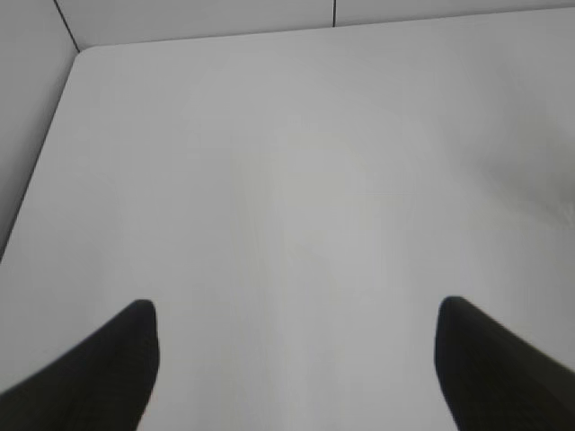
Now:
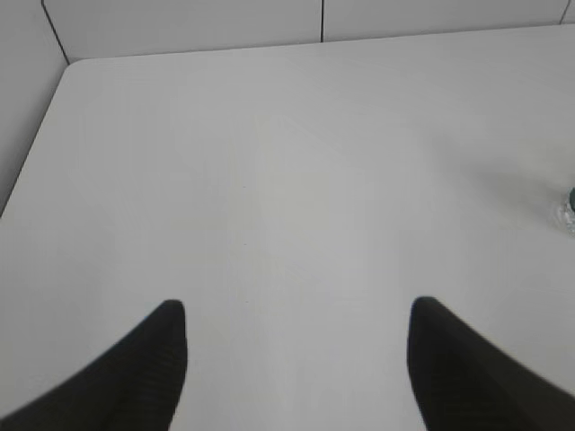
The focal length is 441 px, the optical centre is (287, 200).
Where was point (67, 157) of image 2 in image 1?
[82, 150]
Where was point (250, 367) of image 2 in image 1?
[265, 365]
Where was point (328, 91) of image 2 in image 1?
[340, 80]
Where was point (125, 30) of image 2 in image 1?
[134, 16]
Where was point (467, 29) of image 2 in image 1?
[484, 12]
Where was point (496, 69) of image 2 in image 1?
[513, 57]
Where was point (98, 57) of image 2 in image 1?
[108, 42]
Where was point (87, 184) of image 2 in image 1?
[102, 178]
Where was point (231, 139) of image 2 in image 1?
[243, 132]
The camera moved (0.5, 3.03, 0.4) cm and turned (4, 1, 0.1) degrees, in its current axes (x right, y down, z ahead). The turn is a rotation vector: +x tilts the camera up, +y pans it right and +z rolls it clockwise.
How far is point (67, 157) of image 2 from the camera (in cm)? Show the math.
Match in image 1: (82, 150)
Lens distortion: small
Without the rotation = (82, 150) rotated by (-4, -1, -0.1) degrees = (74, 181)
Disparity in y = 181 − 157 = 24 px
Pixels from centre = 181 − 200 = -19 px
Depth = (focal length × move down − pixels from centre × move ahead) / disparity = (441 × 3.03 − (-19) × 0.4) / 24 = (1336.23 − (-7.6)) / 24 = 1343.83 / 24 = 56.0 cm
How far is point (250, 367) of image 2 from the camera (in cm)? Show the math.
Match in image 1: (265, 365)
Lens distortion: small
Without the rotation = (265, 365) rotated by (-4, -1, -0.1) degrees = (257, 401)
Disparity in y = 401 − 367 = 34 px
Pixels from centre = 401 − 200 = 201 px
Depth = (focal length × move down − pixels from centre × move ahead) / disparity = (441 × 3.03 − 201 × 0.4) / 34 = (1336.23 − 80.4) / 34 = 1255.83 / 34 = 36.9 cm
